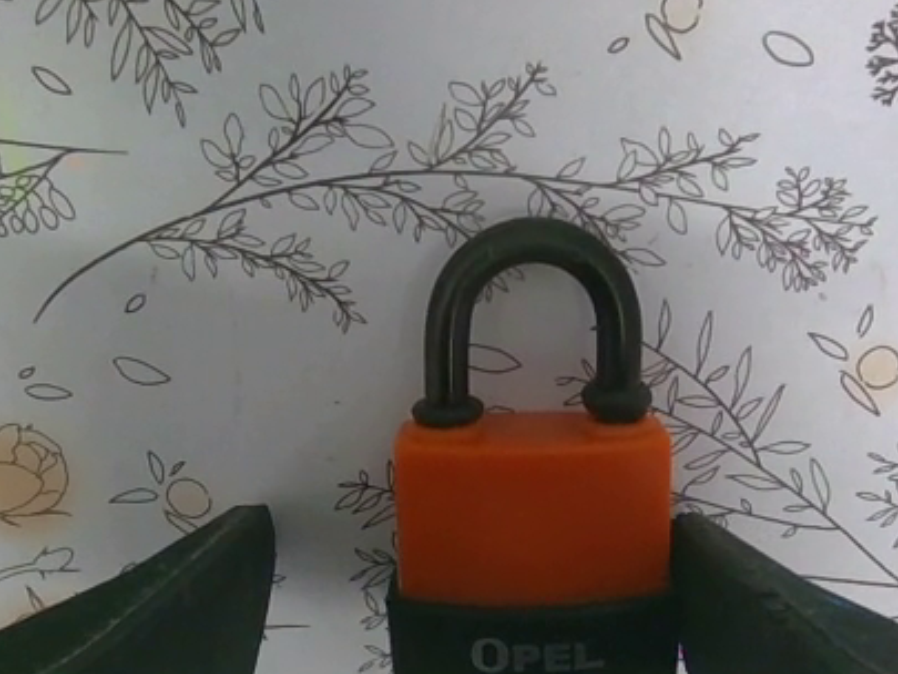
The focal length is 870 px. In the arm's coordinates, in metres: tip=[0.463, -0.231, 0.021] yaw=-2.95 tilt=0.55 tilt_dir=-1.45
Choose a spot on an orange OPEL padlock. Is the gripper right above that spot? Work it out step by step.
Orange OPEL padlock: at (528, 590)
Spot straight below the gripper: (467, 532)
Gap right in the picture ≈ 0.009 m
Gap up in the picture ≈ -0.002 m
Picture right, in the arm's axes = (cos(yaw), sin(yaw)) = (cos(-2.95), sin(-2.95)) = (-0.982, -0.190)
Picture up, in the arm's axes = (-sin(yaw), cos(yaw)) = (0.190, -0.982)
Move = gap right × picture right + gap up × picture up = 0.009 × (-0.982, -0.190) + (-0.002) × (0.190, -0.982) = (-0.009, 0.000) m
Target = tip + move = (0.463, -0.231) + (-0.009, 0.000) = (0.454, -0.231) m
Length of the move = √((-0.009)² + 0.000²) = 0.009 m
Lined up (within 0.02 m)? 0.009 < 0.02, so yes
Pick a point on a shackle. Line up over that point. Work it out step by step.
Shackle: at (617, 397)
Spot straight below the gripper: (467, 532)
Gap right in the picture ≈ 0.023 m
Gap up in the picture ≈ 0.027 m
Picture right, in the arm's axes = (cos(yaw), sin(yaw)) = (cos(-2.95), sin(-2.95)) = (-0.982, -0.190)
Picture up, in the arm's axes = (-sin(yaw), cos(yaw)) = (0.190, -0.982)
Move = gap right × picture right + gap up × picture up = 0.023 × (-0.982, -0.190) + 0.027 × (0.190, -0.982) = (-0.017, -0.031) m
Target = tip + move = (0.463, -0.231) + (-0.017, -0.031) = (0.446, -0.262) m
Length of the move = √((-0.017)² + (-0.031)²) = 0.035 m
Lined up before the move (within 0.02 m)? 0.035 ≥ 0.02, so no
